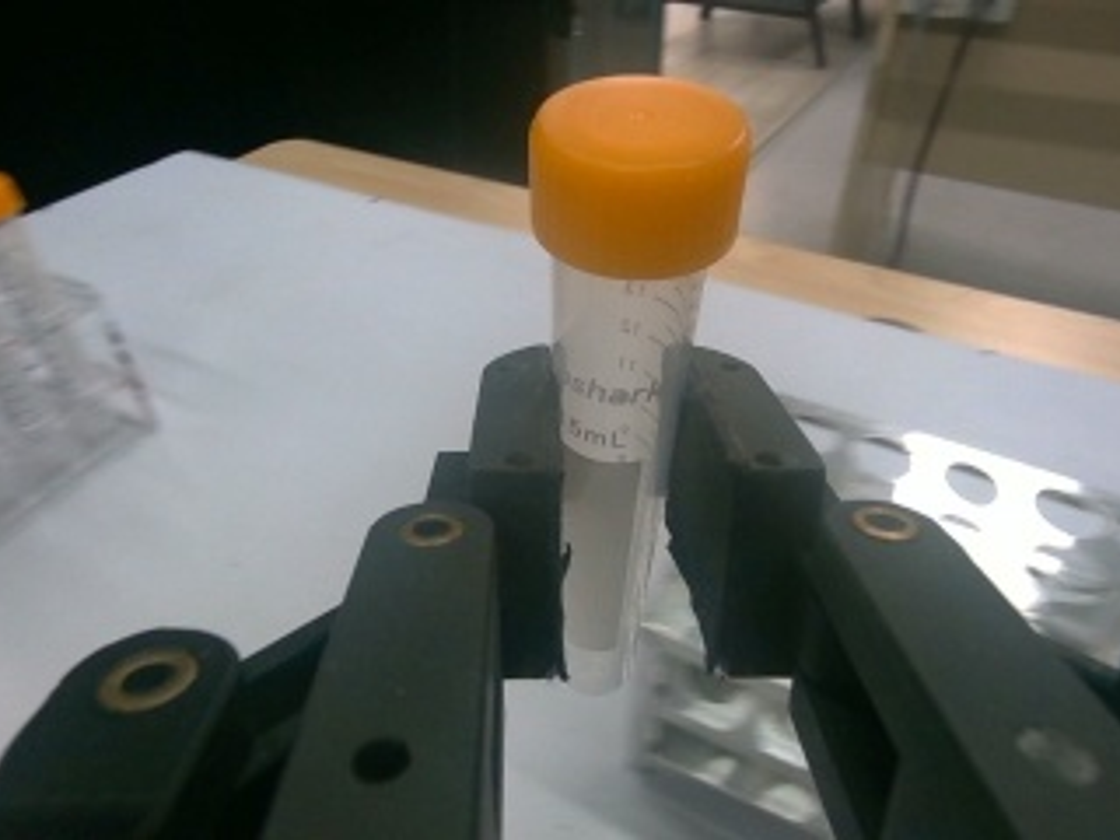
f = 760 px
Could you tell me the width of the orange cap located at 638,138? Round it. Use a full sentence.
A gripper closing on the orange cap located at 638,138 needs an opening of about 2cm.
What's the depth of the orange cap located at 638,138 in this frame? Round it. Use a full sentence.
The z-distance from the camera to the orange cap located at 638,138 is 7cm.
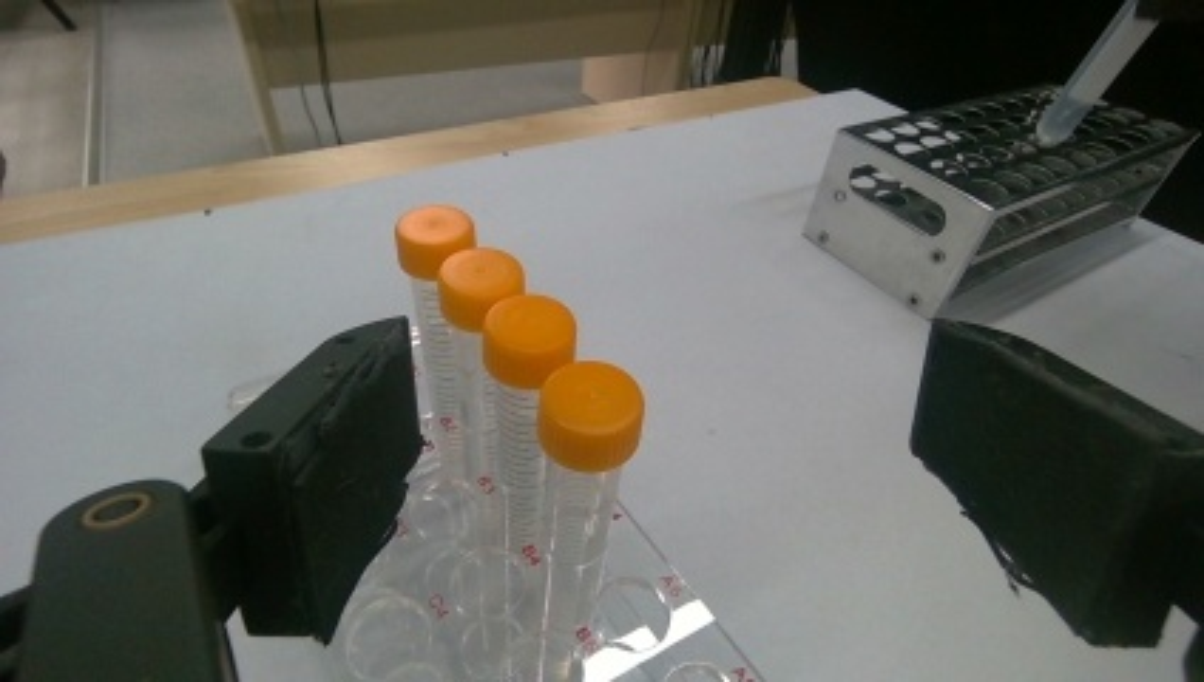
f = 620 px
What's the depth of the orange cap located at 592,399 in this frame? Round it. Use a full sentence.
The z-distance from the camera to the orange cap located at 592,399 is 12cm.
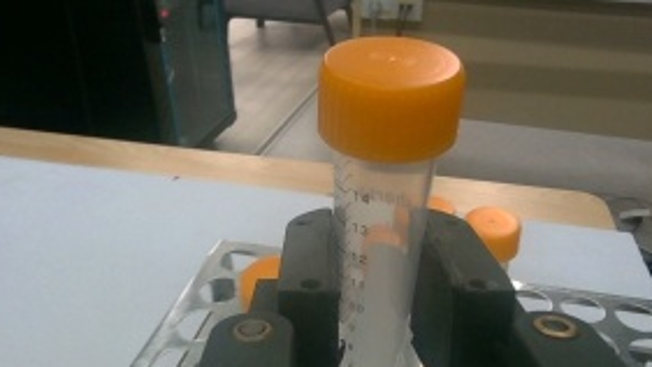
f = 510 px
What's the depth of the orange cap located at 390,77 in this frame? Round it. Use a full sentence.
The z-distance from the camera to the orange cap located at 390,77 is 6cm.
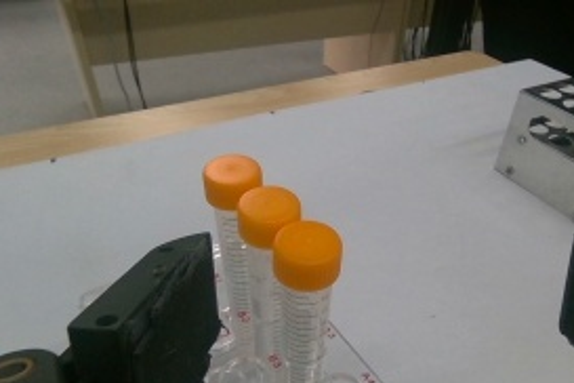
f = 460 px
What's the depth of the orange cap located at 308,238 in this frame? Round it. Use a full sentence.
The z-distance from the camera to the orange cap located at 308,238 is 14cm.
